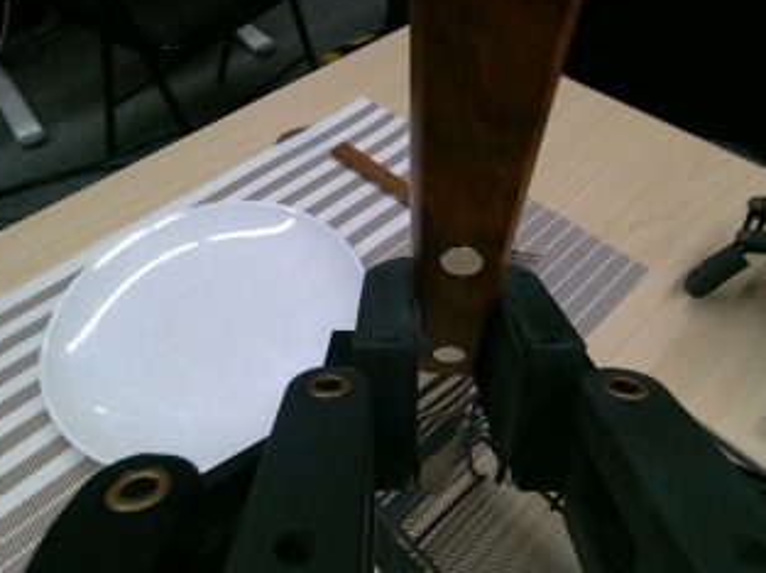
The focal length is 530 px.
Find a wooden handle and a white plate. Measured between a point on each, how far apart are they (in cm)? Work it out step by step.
Wooden handle: pixel (493, 30), depth ≈ 5.3 cm
White plate: pixel (204, 309), depth ≈ 34.9 cm
Offset across the image ≈ 14.7 cm
Depth offset = 34.9 − 5.3 = 29.6 cm
Total distance = √(offset across the image² + depth offset²) = √(14.7² + 29.6²) = 33.0 cm
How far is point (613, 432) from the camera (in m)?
0.062
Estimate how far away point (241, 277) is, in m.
0.364
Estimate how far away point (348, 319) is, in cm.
33.6
